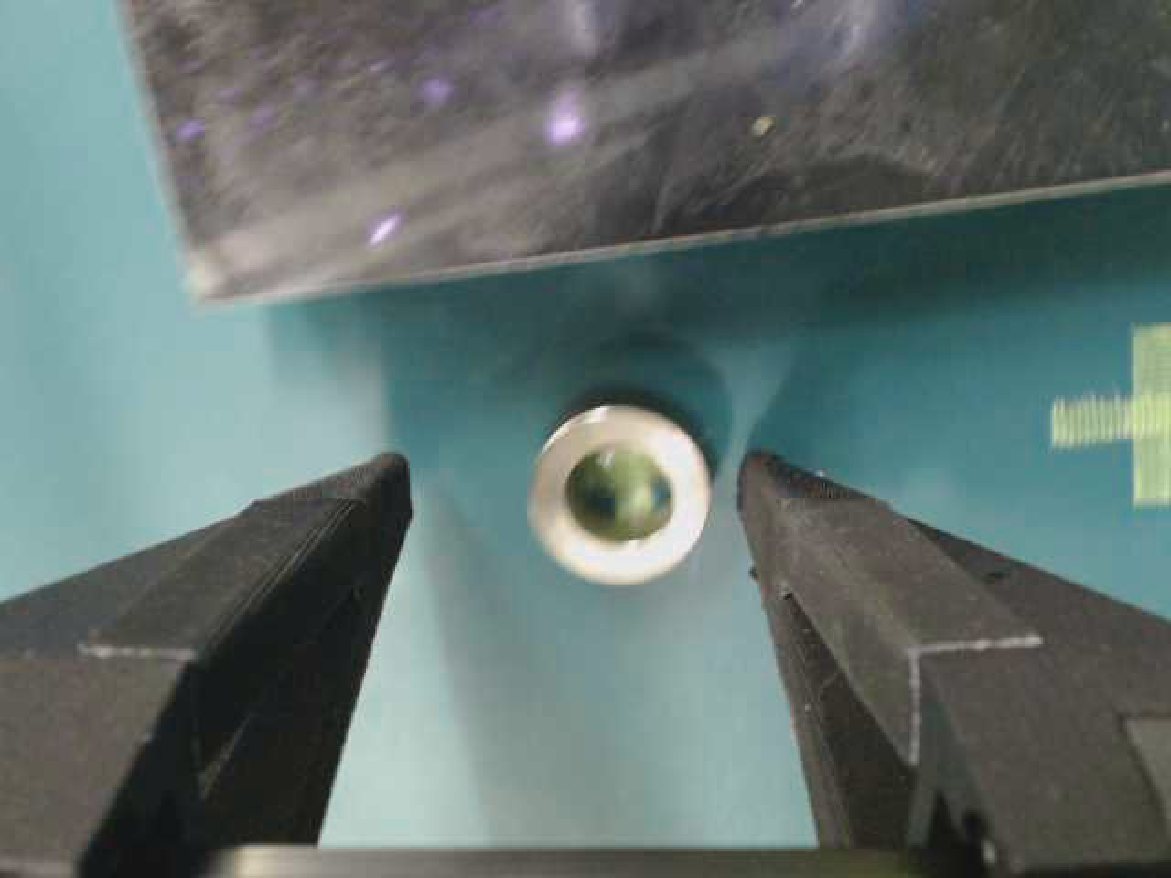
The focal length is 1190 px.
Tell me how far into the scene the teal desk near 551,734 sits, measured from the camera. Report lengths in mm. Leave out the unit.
185
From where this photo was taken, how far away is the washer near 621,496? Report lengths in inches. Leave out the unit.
6.6
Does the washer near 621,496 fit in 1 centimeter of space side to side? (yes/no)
no
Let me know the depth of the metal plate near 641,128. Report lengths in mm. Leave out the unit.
126
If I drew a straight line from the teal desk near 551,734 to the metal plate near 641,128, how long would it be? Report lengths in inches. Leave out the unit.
3.9
